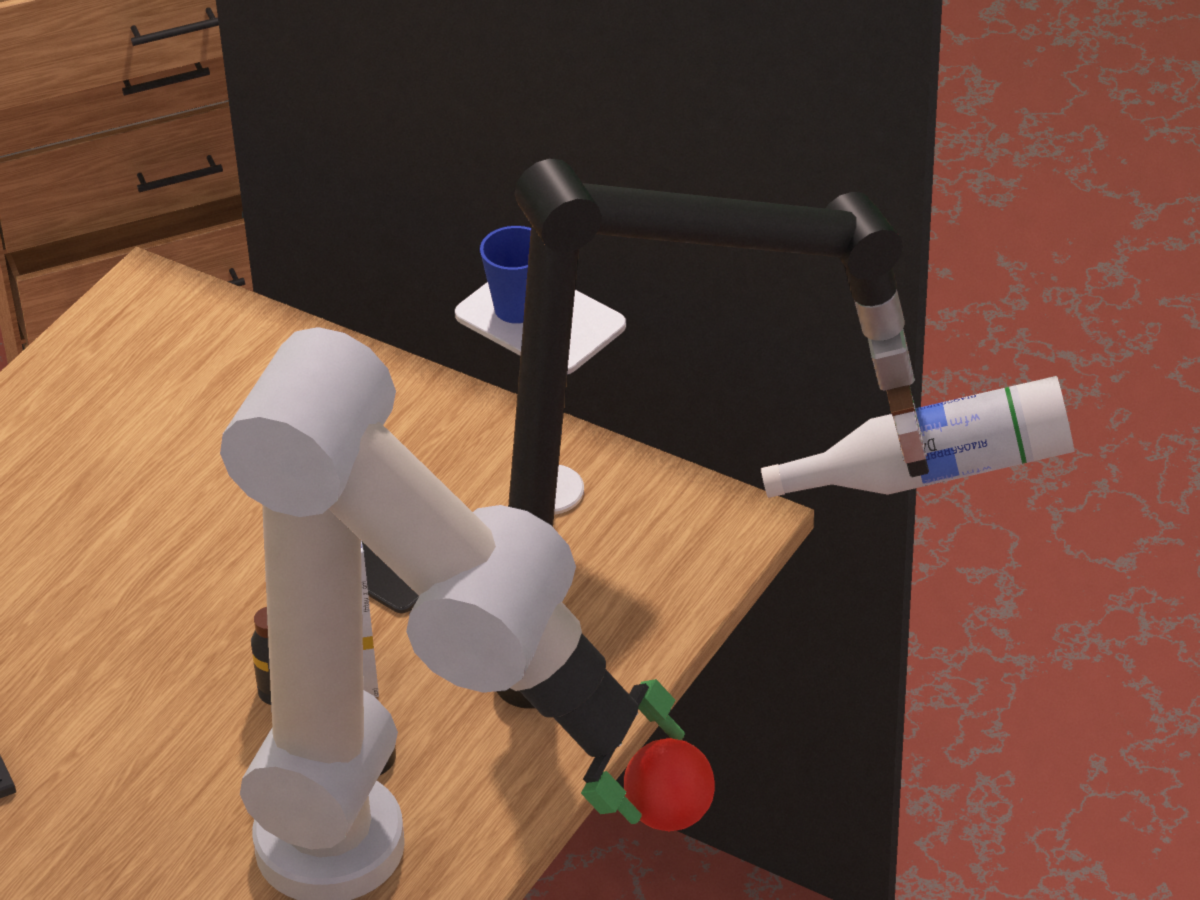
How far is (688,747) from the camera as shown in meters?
2.826

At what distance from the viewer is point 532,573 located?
8.886 feet

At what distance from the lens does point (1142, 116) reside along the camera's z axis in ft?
17.418

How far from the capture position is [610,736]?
2781 millimetres

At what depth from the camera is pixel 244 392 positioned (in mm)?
3547

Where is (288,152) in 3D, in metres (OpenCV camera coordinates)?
(-0.361, -0.345, 3.820)

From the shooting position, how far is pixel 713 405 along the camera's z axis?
12.123 feet

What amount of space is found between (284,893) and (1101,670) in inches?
66.80

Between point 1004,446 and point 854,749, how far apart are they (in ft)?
2.754

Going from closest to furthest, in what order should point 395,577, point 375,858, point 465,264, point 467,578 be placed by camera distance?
point 467,578 → point 375,858 → point 395,577 → point 465,264

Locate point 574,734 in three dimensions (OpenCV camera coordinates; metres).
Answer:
(-0.022, 0.240, 2.784)

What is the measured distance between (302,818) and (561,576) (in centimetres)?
39.4

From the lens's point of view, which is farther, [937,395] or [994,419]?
[937,395]

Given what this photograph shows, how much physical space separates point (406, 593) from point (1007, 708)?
1315 mm

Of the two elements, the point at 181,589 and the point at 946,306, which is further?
the point at 946,306

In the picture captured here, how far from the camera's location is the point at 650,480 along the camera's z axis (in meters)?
3.429

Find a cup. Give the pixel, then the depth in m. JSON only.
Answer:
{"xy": [507, 270], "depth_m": 3.189}

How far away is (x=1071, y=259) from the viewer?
5.052m
